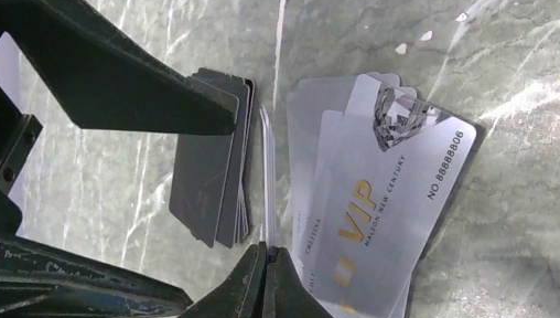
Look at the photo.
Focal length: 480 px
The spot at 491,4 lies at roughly 0.150 m from the camera.
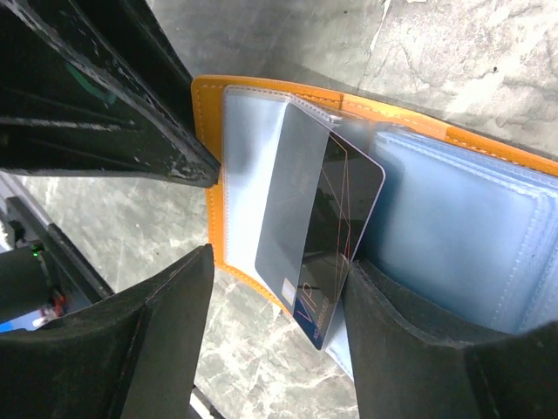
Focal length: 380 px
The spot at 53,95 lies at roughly 0.127 m from the camera.
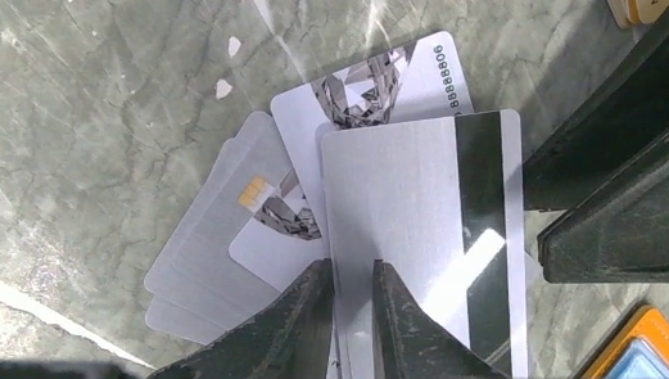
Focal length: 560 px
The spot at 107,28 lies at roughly 0.132 m from the camera.
